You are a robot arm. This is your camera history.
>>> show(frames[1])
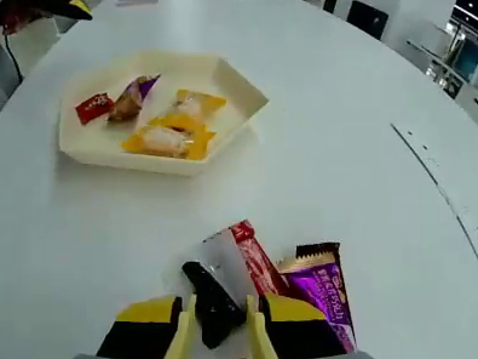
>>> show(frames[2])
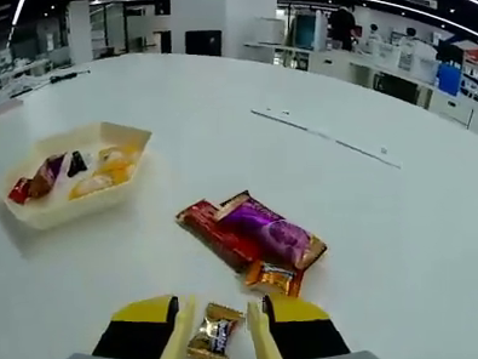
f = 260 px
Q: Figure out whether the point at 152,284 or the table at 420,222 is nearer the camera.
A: the point at 152,284
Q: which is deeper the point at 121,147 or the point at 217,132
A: the point at 217,132
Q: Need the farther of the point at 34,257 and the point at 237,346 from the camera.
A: the point at 34,257
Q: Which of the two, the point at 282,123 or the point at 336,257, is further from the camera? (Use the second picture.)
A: the point at 282,123
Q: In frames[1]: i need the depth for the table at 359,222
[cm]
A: about 20.7 centimeters
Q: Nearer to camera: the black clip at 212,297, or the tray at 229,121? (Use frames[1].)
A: the black clip
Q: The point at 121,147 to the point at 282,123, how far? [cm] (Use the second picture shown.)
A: about 27.6 centimeters
